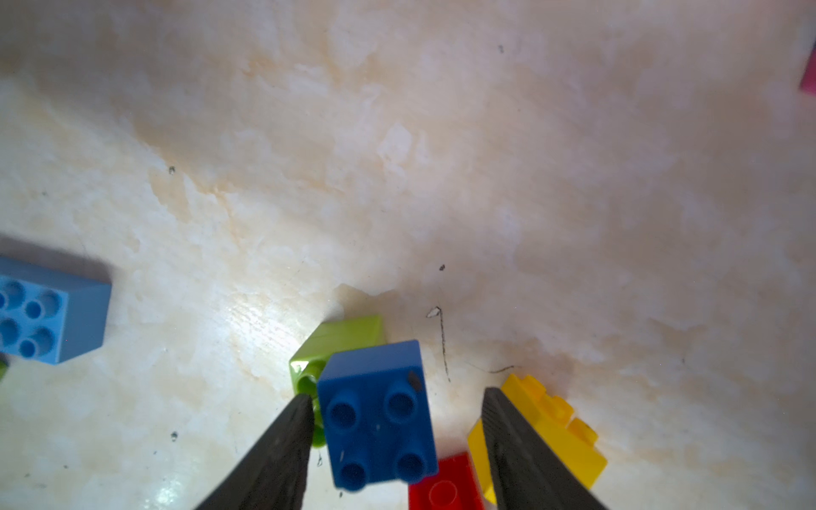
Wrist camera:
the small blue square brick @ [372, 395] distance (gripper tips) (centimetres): 1.9
